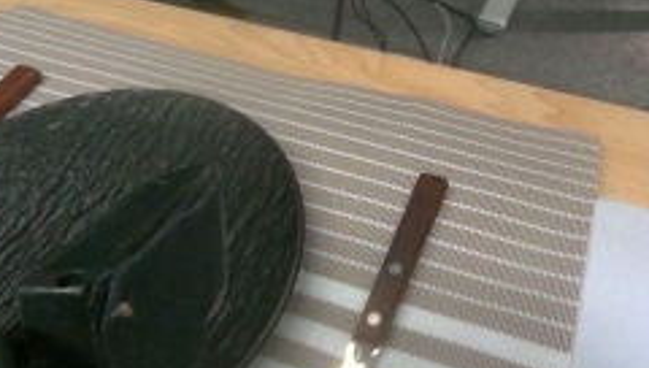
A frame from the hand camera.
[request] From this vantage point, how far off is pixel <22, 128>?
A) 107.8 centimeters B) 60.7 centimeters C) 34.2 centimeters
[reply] C)
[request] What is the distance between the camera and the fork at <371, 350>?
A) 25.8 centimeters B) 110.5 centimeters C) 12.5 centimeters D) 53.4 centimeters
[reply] A)
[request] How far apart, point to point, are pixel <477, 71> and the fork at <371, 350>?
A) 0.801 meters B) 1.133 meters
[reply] B)
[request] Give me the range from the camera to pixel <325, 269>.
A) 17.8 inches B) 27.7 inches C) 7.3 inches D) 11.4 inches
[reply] D)
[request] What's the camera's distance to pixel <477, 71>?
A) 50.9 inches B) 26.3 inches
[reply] A)
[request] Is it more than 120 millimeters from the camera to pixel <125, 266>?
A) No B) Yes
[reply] A)
